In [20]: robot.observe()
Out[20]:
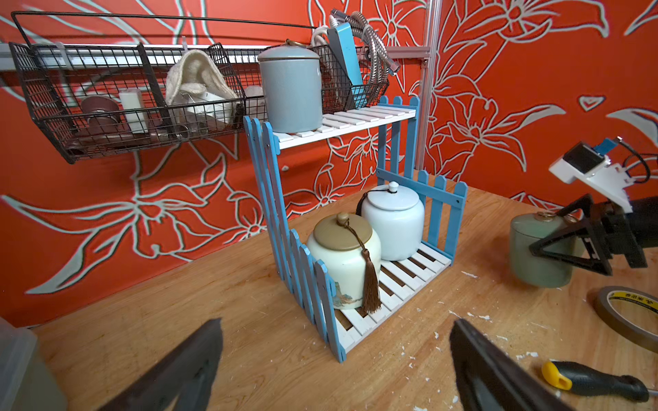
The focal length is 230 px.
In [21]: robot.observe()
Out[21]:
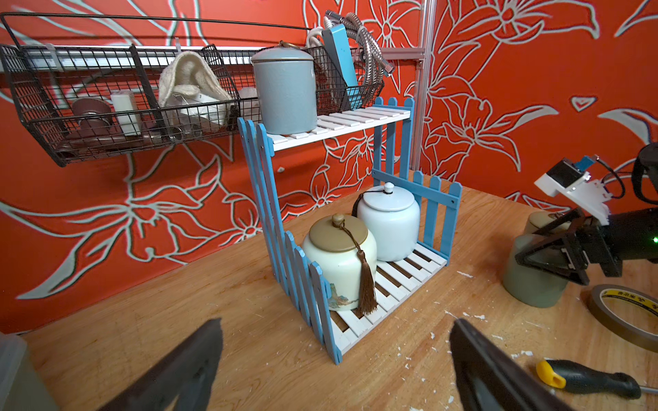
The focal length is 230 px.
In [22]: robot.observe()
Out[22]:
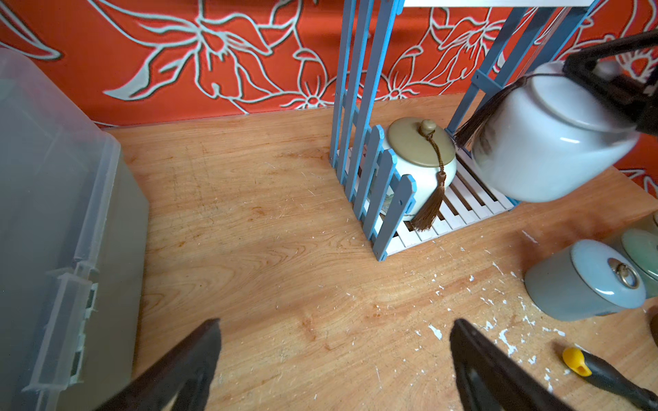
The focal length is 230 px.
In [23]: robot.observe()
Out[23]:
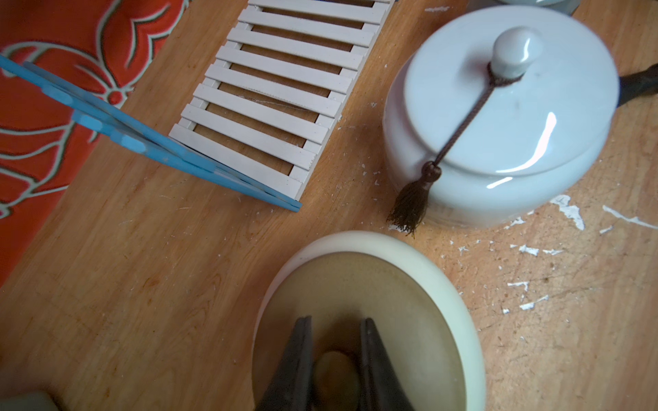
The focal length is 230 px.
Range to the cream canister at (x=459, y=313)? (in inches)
4.3
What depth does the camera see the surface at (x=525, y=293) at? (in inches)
7.4
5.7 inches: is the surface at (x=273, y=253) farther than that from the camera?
yes
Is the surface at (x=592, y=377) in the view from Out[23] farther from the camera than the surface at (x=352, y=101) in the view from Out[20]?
no
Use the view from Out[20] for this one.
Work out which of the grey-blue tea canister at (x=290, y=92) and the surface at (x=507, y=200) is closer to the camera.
grey-blue tea canister at (x=290, y=92)
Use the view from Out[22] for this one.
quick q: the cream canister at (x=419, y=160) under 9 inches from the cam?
no
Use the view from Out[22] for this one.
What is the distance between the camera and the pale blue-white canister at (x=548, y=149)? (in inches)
9.4
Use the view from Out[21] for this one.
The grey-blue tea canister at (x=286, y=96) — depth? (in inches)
11.1
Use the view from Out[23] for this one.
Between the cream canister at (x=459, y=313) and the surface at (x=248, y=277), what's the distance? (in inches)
8.3
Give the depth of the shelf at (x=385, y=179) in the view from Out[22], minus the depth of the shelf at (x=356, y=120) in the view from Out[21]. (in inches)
-4.7
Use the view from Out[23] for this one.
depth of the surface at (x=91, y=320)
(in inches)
11.2
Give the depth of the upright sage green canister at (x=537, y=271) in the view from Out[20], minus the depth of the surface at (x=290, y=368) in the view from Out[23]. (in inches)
11.7
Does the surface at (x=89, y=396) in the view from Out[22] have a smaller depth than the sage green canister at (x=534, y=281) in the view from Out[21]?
yes
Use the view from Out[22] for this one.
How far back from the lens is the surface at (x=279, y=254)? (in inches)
13.2
